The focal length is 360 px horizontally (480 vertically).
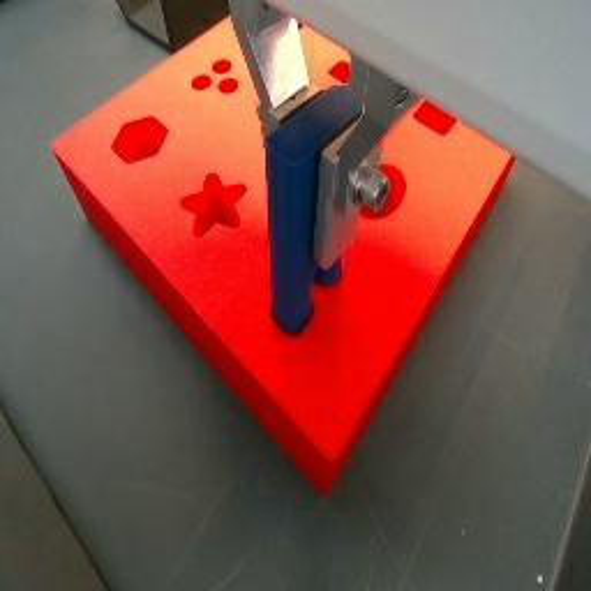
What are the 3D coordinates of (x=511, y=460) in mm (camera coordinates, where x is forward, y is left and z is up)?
(188, -117, -64)

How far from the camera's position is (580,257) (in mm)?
245

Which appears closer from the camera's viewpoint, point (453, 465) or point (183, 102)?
point (453, 465)

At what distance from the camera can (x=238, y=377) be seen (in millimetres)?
181

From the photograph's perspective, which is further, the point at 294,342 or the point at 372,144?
the point at 294,342

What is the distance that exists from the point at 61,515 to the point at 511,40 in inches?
8.44

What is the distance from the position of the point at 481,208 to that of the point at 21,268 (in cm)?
29.9

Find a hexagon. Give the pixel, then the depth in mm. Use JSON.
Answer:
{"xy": [144, 141], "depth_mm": 245}

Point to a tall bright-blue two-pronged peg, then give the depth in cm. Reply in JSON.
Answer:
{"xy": [292, 220], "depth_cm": 12.2}

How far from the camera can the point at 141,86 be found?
0.254m

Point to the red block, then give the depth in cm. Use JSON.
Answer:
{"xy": [234, 326], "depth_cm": 17.0}

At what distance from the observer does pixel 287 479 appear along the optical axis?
0.187 metres

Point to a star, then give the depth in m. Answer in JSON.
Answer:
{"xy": [215, 206], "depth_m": 0.212}

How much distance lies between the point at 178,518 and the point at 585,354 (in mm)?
241

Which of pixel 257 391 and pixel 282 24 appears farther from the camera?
pixel 257 391

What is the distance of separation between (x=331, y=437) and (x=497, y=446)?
0.106 metres

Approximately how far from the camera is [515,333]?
8.69 inches

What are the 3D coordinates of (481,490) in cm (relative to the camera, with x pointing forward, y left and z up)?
(18.2, -9.8, -7.4)

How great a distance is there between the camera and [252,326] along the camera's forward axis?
0.170m

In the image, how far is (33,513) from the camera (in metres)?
0.166

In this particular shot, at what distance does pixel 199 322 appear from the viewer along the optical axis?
7.11 inches
